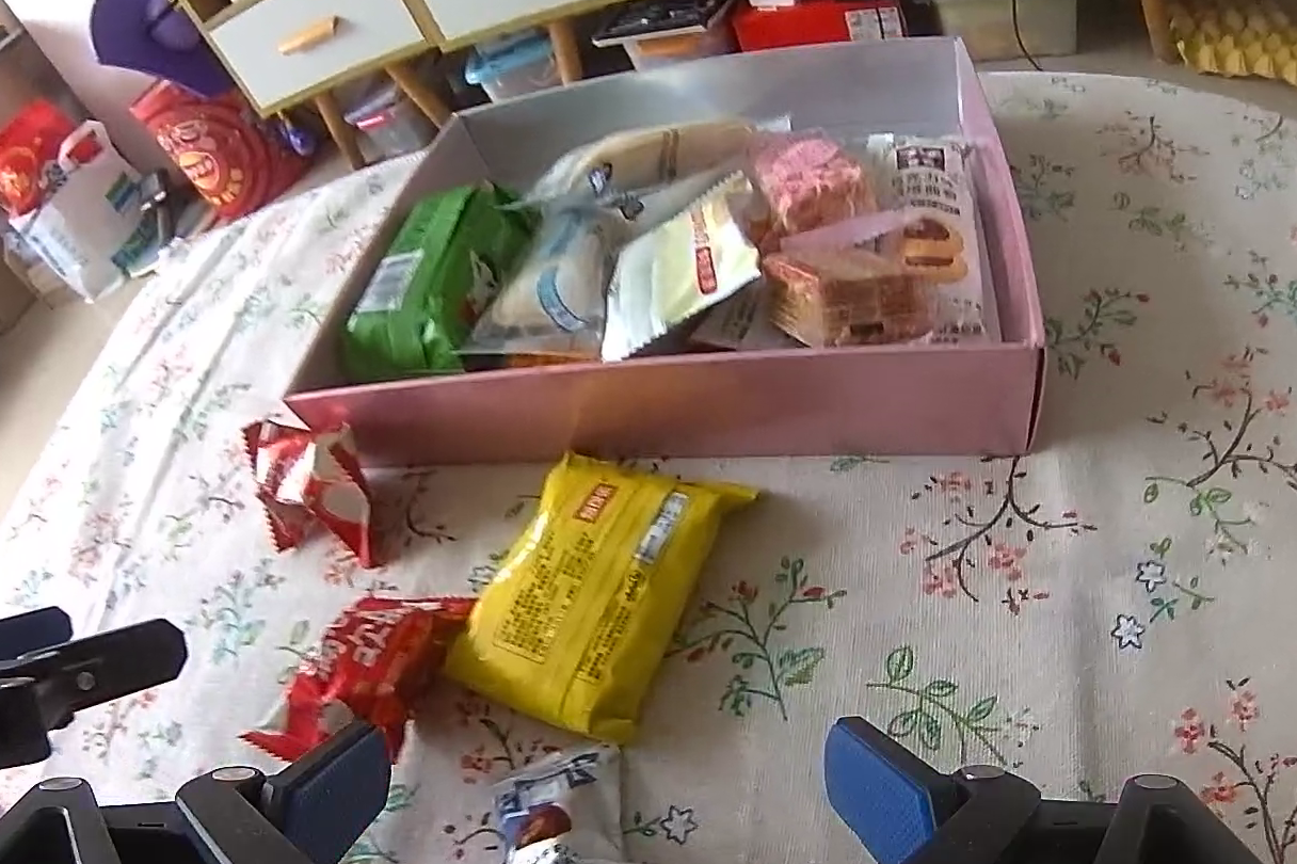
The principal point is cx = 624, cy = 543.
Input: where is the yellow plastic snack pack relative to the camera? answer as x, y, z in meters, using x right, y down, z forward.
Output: (-0.011, 0.024, 0.210)
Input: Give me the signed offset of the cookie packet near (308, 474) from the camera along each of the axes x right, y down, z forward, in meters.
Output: (-0.105, -0.023, 0.263)
